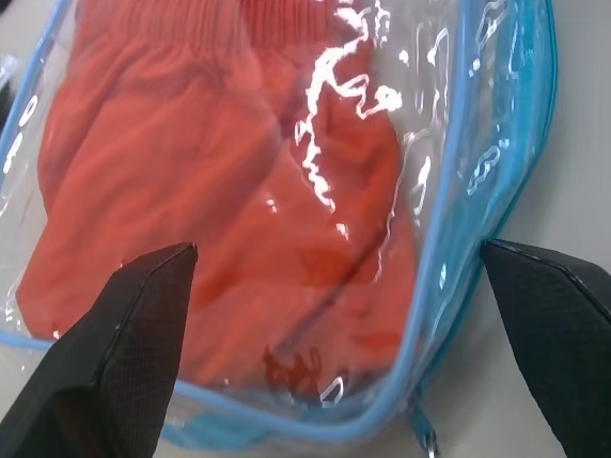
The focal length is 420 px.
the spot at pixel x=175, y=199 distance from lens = 0.149 meters.
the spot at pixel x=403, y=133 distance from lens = 0.127 meters.
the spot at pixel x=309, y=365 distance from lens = 0.115 meters.
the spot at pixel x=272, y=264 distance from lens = 0.126 meters.
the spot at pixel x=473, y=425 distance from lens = 0.106 meters.
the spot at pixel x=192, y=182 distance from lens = 0.148 meters.
